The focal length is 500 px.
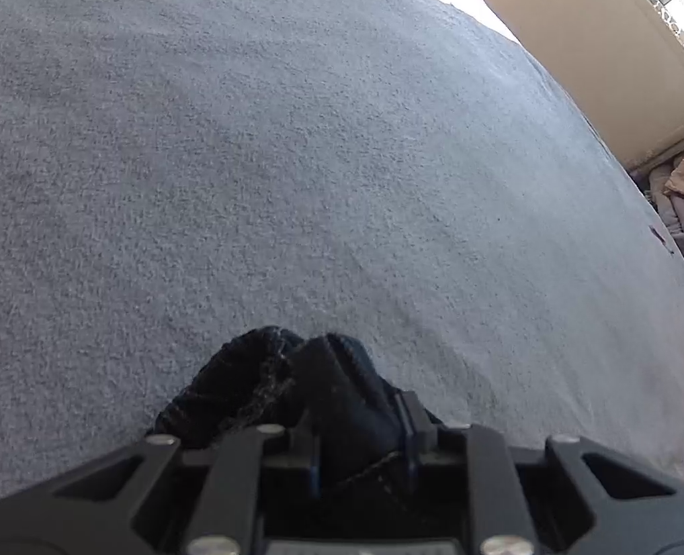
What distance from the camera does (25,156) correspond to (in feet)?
0.687

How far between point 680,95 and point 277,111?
227.7 cm

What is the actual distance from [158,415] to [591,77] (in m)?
2.372

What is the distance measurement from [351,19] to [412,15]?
0.221m

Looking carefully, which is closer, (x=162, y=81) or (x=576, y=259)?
(x=162, y=81)

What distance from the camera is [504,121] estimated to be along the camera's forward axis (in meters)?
0.695

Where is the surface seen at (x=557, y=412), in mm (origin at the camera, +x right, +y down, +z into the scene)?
(180, 113, 385)

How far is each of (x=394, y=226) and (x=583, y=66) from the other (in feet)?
7.006

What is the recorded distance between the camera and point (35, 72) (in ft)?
0.771

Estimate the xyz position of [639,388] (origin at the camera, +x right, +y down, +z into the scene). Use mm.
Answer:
(370, 138, 539)

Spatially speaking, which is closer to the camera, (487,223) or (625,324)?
(487,223)

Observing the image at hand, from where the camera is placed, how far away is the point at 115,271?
0.216 metres

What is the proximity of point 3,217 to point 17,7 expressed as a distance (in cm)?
17.4

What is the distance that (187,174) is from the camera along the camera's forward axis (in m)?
0.272

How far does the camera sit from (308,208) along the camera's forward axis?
0.322 metres

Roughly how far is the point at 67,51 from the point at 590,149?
3.561 ft

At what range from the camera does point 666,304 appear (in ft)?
2.724

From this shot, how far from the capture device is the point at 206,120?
0.301m

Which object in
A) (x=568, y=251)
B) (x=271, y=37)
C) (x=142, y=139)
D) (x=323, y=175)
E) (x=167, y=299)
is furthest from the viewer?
(x=568, y=251)

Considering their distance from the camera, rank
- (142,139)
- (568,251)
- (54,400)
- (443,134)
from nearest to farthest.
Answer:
(54,400) < (142,139) < (443,134) < (568,251)

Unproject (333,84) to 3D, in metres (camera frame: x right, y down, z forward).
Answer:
(-0.008, -0.172, 0.424)

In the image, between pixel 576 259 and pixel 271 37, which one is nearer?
pixel 271 37

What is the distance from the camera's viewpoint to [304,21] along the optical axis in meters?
0.469
